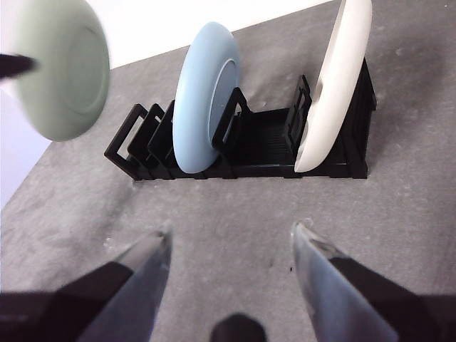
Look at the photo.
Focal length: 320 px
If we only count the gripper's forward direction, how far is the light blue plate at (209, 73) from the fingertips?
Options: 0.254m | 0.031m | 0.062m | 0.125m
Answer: 0.254m
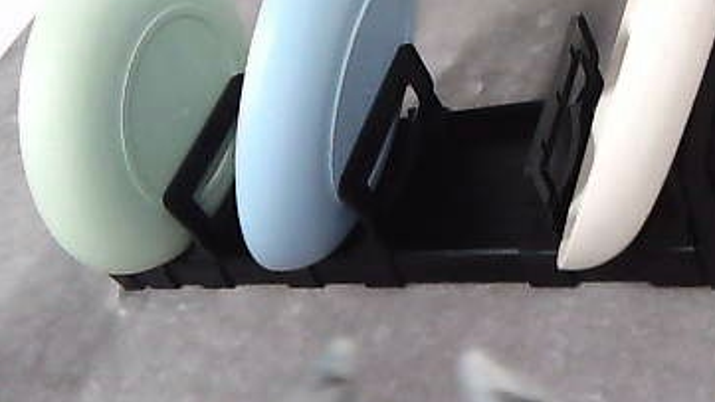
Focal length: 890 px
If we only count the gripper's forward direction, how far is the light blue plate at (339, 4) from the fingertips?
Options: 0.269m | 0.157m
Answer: 0.269m
